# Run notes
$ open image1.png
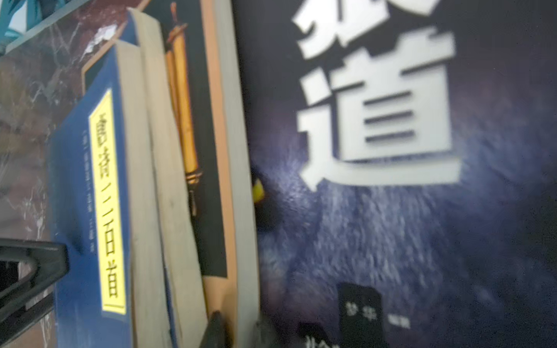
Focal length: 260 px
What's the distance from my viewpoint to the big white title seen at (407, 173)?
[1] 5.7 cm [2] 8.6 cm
[2] 8.6 cm
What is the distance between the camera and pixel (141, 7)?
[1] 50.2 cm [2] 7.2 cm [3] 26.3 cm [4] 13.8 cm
[4] 13.8 cm
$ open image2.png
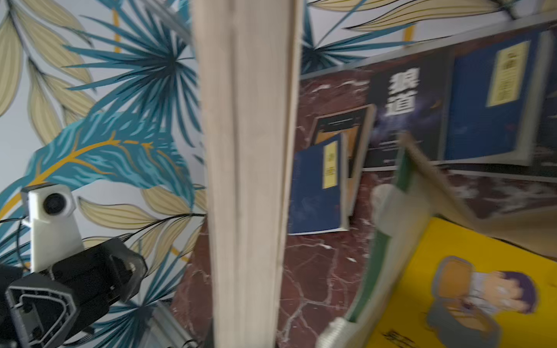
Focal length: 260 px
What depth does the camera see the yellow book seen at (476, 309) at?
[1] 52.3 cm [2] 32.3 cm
[2] 32.3 cm
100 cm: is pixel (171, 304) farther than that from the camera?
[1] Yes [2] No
[2] No
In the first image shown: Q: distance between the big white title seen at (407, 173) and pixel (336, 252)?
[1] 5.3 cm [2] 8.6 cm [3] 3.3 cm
[3] 3.3 cm
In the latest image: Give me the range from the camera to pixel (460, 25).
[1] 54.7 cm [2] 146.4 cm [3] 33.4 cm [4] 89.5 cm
[1] 54.7 cm
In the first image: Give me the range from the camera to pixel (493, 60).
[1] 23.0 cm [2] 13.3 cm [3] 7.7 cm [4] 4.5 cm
[3] 7.7 cm
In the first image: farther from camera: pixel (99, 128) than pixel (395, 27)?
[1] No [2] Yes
[2] Yes
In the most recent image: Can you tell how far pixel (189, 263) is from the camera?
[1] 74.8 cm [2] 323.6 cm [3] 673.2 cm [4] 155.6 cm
[1] 74.8 cm
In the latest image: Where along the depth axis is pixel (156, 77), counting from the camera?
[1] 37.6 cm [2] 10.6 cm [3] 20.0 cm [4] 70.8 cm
[4] 70.8 cm
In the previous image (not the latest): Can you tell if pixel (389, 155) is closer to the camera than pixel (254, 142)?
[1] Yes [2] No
[1] Yes
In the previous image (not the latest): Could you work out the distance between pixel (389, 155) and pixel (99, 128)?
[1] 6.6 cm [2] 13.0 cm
[2] 13.0 cm
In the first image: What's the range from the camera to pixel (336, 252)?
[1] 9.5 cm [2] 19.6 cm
[1] 9.5 cm
